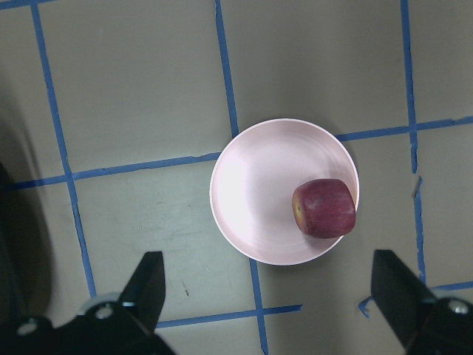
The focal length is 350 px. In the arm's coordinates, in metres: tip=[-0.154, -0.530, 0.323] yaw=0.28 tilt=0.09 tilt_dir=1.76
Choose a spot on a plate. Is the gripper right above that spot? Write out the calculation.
Plate: at (251, 191)
Spot straight below the gripper: (254, 178)
Offset right in the image ~ -0.005 m
Offset up in the image ~ -0.019 m
Image right, in the arm's axes = (cos(yaw), sin(yaw)) = (cos(0.28), sin(0.28)) = (0.961, 0.276)
Image up, in the arm's axes = (-sin(yaw), cos(yaw)) = (-0.276, 0.961)
Move = offset right * image right + offset up * image up = -0.005 * (0.961, 0.276) + (-0.019) * (-0.276, 0.961) = (0.000, -0.020) m
Target = tip + move = (-0.154, -0.530) + (0.000, -0.020) = (-0.154, -0.550) m
Length of the move = sqrt(0.000**2 + (-0.020)**2) = 0.02000 m
Lined up (within 0.02 m)? 0.02000 >= 0.02, so no
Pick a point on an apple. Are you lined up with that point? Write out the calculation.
Apple: at (324, 208)
Spot straight below the gripper: (254, 178)
Offset right in the image ~ 0.080 m
Offset up in the image ~ -0.029 m
Image right, in the arm's axes = (cos(yaw), sin(yaw)) = (cos(0.28), sin(0.28)) = (0.961, 0.276)
Image up, in the arm's axes = (-sin(yaw), cos(yaw)) = (-0.276, 0.961)
Move = offset right * image right + offset up * image up = 0.080 * (0.961, 0.276) + (-0.029) * (-0.276, 0.961) = (0.085, -0.006) m
Target = tip + move = (-0.154, -0.530) + (0.085, -0.006) = (-0.069, -0.536) m
Length of the move = sqrt(0.085**2 + (-0.006)**2) = 0.085 m
Lined up (within 0.02 m)? 0.085 >= 0.02, so no
